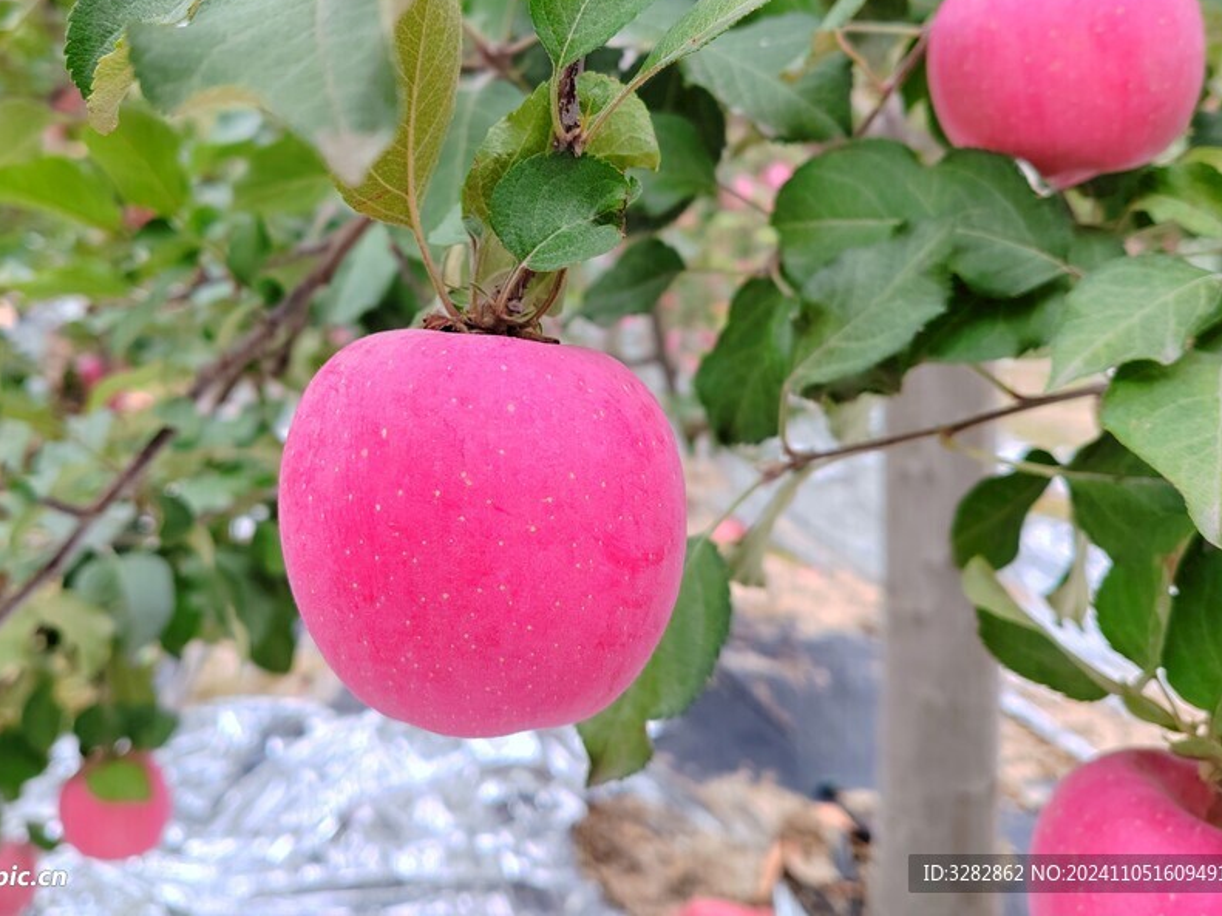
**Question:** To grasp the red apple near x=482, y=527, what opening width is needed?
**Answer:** 3.6 inches.

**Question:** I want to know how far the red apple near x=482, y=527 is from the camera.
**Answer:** 9.0 inches.

